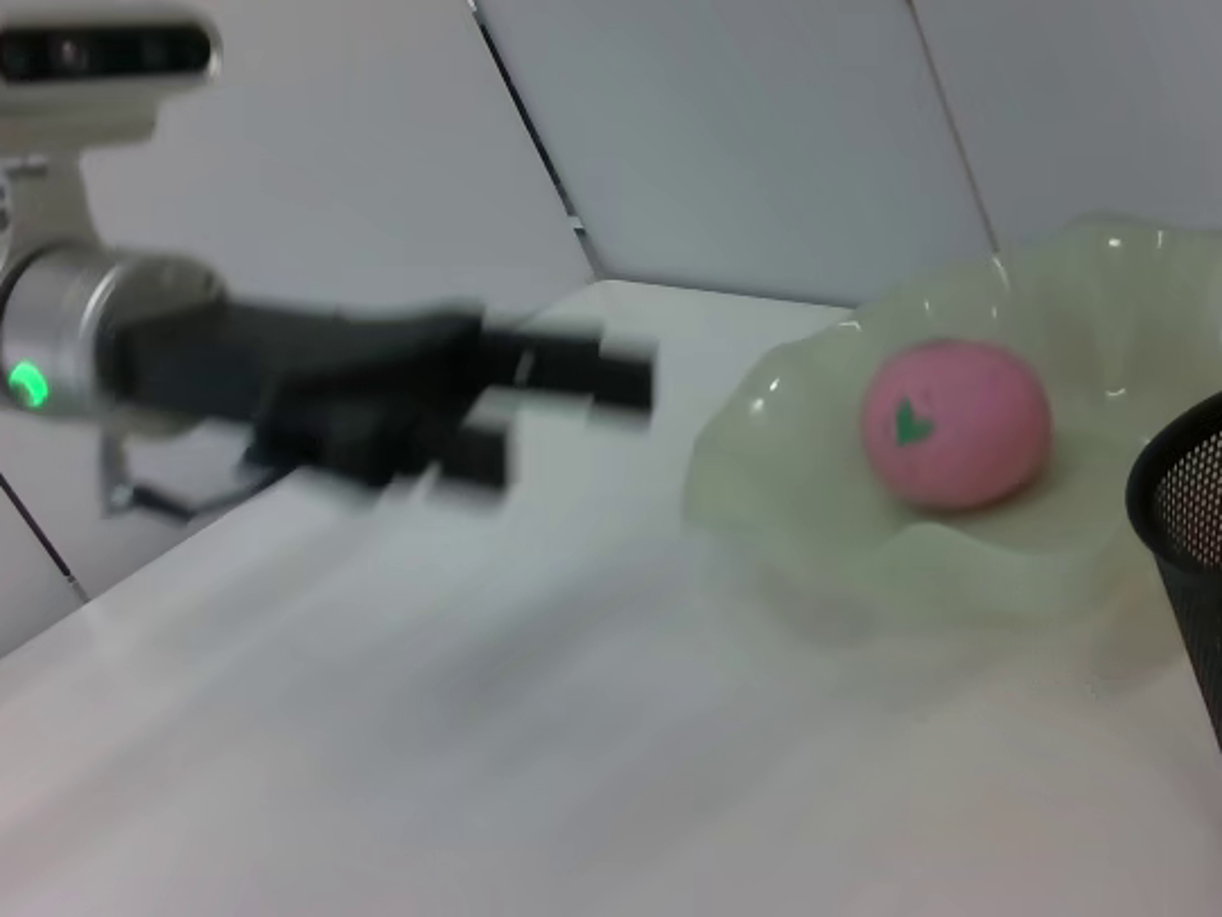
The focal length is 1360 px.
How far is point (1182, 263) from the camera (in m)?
0.49
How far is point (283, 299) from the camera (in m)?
0.89
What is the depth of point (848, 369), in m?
0.56
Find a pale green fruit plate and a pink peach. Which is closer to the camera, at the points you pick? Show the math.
Pale green fruit plate: pixel (798, 477), depth ≈ 53.5 cm
Pink peach: pixel (956, 425), depth ≈ 48.2 cm
Depths: 48.2 < 53.5
Closer: pink peach
